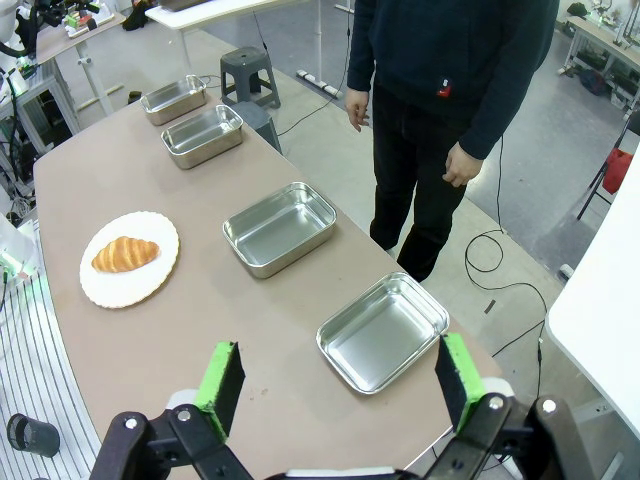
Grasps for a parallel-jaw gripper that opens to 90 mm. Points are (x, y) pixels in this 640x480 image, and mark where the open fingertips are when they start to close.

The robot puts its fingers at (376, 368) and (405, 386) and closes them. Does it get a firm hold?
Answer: No

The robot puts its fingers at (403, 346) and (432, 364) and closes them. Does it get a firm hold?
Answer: Yes

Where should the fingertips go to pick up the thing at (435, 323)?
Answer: [[355, 291], [372, 322]]

